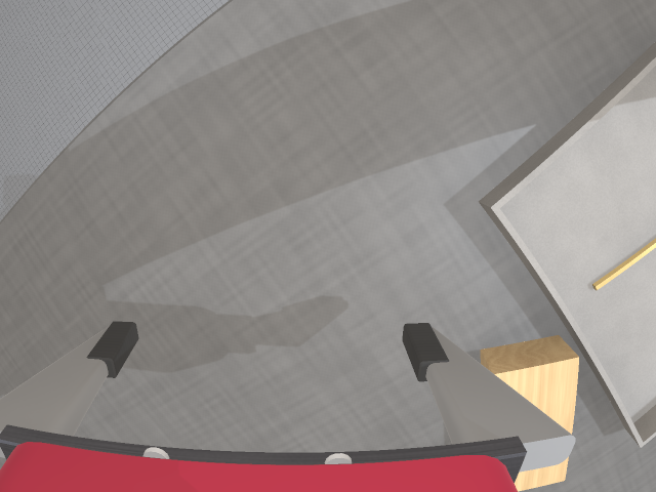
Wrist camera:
* **end effector line-up move for the block located at 542,385 (mm; positive means right and down):** (104, 29)
* **sideways alignment to the tray located at 621,210 (mm; count right as positive):** 142
* **forward end effector travel left to the tray located at 621,210 (mm):** 25
